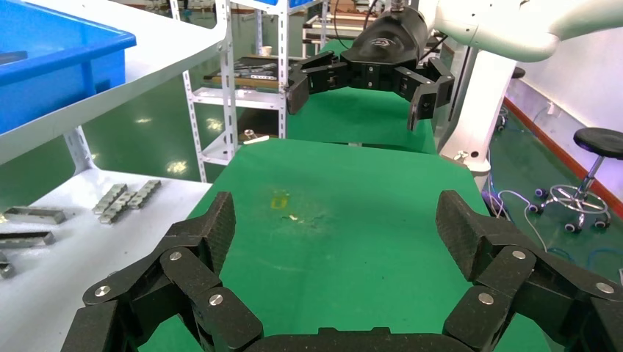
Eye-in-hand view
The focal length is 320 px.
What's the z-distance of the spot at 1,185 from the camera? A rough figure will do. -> ~205 cm
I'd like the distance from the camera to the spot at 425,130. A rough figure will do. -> ~122 cm
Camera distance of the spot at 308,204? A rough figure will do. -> ~64 cm
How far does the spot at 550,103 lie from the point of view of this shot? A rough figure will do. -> ~292 cm
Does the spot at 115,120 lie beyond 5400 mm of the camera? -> no
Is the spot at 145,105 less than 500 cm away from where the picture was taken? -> yes
